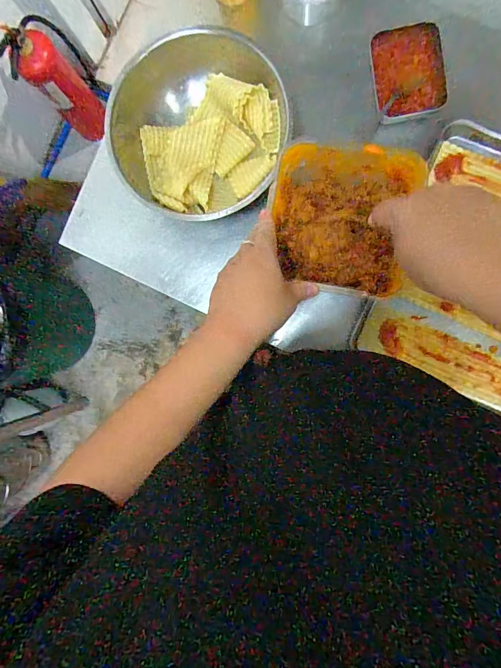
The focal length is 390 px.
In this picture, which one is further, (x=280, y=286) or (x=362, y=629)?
(x=280, y=286)

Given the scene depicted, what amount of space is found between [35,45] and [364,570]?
50.49 inches

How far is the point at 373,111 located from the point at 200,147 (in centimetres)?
26.9

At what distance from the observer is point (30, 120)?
1152 mm

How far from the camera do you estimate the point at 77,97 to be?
110.0cm

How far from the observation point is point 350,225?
46.1 cm

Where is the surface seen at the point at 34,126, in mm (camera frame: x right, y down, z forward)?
(-649, -624, 1169)

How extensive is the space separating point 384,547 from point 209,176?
0.541 metres

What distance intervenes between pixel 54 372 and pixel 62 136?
0.766 meters

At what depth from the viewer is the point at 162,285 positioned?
2.169 feet

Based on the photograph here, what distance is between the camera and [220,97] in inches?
23.48

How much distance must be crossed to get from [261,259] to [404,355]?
0.330 meters

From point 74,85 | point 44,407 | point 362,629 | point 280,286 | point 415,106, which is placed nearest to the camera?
point 362,629

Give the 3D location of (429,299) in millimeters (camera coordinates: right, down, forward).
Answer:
(276, -53, 599)

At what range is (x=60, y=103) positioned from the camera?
3.543 ft

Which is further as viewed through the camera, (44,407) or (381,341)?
(44,407)

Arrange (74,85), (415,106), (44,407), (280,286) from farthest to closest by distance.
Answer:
(44,407)
(74,85)
(415,106)
(280,286)

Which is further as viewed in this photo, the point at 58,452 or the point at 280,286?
the point at 58,452

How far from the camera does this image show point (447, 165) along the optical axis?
58.9 centimetres

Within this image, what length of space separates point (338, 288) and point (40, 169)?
1.196 meters

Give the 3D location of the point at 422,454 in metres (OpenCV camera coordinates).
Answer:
(0.150, 0.106, 0.341)

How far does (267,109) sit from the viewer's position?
22.97 inches

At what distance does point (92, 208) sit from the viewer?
0.636 m
